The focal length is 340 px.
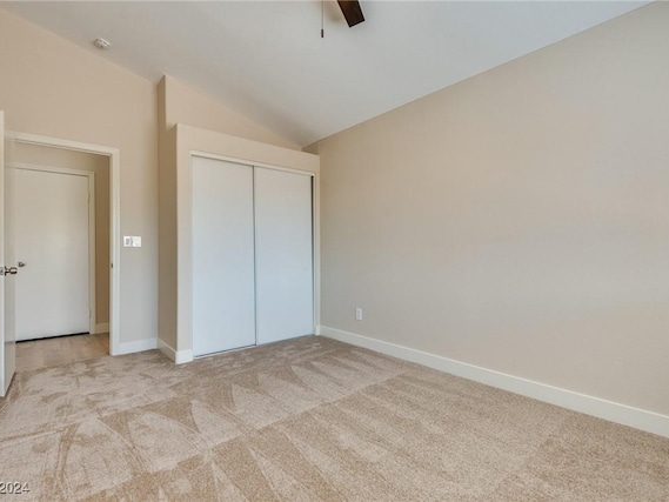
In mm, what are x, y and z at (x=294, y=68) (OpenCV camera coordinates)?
(-351, -1598, 2965)

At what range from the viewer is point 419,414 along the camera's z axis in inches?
83.7

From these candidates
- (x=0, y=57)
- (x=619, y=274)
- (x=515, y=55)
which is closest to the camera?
(x=619, y=274)

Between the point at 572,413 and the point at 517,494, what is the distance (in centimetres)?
101

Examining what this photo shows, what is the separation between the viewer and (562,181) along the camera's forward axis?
2.22 m

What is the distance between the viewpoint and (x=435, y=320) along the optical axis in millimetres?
2956

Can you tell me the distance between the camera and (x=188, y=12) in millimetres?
2544

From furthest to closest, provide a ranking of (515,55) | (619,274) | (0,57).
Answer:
(0,57)
(515,55)
(619,274)

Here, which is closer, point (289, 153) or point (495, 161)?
point (495, 161)

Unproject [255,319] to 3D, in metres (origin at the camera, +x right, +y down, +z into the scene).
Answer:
(-0.85, 0.73, 3.66)

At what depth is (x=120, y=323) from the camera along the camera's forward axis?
11.2 feet

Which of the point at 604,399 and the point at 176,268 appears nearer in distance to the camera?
the point at 604,399

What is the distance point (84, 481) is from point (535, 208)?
9.71 ft

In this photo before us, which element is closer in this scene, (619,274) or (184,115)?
(619,274)

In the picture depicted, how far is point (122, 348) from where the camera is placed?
11.2 feet

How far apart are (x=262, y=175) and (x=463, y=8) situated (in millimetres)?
2344

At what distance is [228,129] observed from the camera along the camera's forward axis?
12.4 ft

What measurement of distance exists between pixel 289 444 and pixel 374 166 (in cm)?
262

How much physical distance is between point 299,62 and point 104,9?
1562 millimetres

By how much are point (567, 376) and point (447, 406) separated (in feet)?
2.67

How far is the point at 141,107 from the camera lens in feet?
11.7

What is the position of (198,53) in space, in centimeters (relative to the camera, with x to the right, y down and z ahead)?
(-120, -174, 299)

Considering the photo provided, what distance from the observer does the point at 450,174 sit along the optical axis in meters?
2.83
